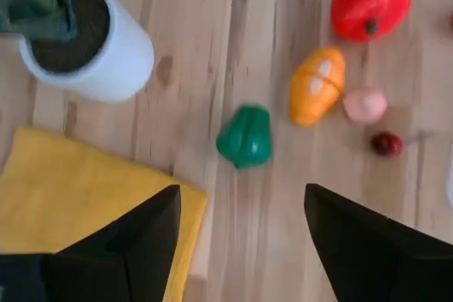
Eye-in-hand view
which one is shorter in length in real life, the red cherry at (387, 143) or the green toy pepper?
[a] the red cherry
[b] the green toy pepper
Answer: a
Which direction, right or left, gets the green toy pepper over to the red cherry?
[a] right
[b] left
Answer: a
